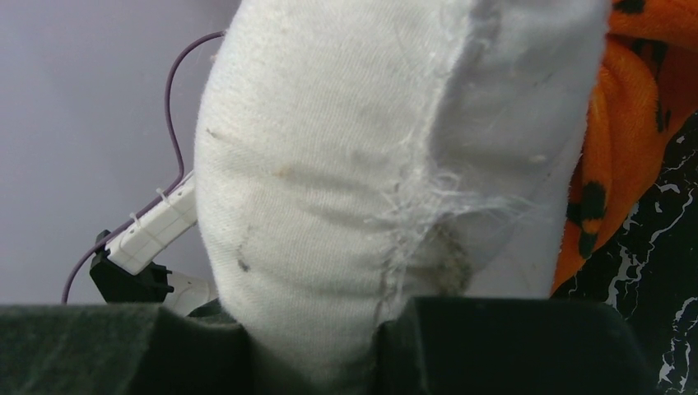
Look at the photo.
- Say the depth of the point at x=664, y=369. Report lengths in metres.
- 0.323 m
- Give me the range from the camera to the point at x=523, y=33. Report lengths in metres.
- 0.065 m
- How far is the point at x=132, y=69 from the point at x=664, y=369, in metres?
- 0.927 m
- What distance separates the point at x=349, y=101 from the camera, in metres?
- 0.067 m
